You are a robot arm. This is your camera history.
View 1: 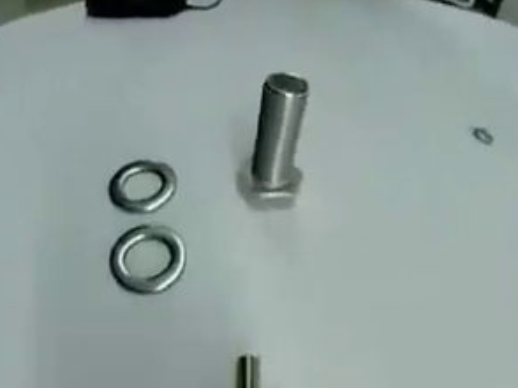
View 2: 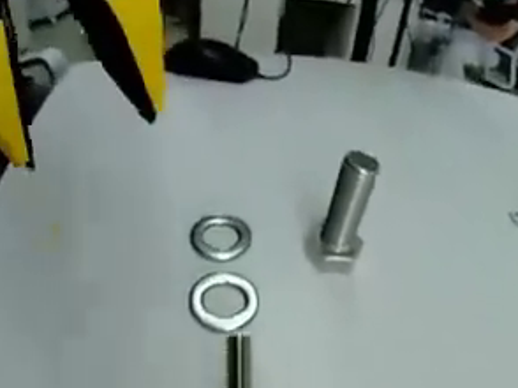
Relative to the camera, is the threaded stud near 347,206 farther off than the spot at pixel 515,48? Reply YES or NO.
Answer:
NO.
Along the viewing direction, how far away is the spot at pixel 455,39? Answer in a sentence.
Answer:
In camera coordinates, the spot at pixel 455,39 has a depth of 188.4 cm.
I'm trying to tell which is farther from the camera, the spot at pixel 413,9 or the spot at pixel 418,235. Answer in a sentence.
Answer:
Of the spot at pixel 413,9 and the spot at pixel 418,235, the one sitting further away is the spot at pixel 413,9.
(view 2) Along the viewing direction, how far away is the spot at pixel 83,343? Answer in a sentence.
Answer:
The distance from the camera to the spot at pixel 83,343 is 15.6 cm.
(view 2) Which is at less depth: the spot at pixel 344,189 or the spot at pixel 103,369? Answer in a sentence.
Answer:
For the spot at pixel 344,189 versus the spot at pixel 103,369, closer to the camera is the spot at pixel 103,369.
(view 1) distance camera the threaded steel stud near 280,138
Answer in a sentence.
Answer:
Along the camera's viewing axis, the threaded steel stud near 280,138 is 16.3 cm out.
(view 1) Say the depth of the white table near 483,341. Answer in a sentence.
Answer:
Measured from the camera, the white table near 483,341 is 15.3 cm away.
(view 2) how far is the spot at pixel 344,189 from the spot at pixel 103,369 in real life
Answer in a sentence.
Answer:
As the crow flies, the spot at pixel 103,369 to the spot at pixel 344,189 is 14.7 cm.
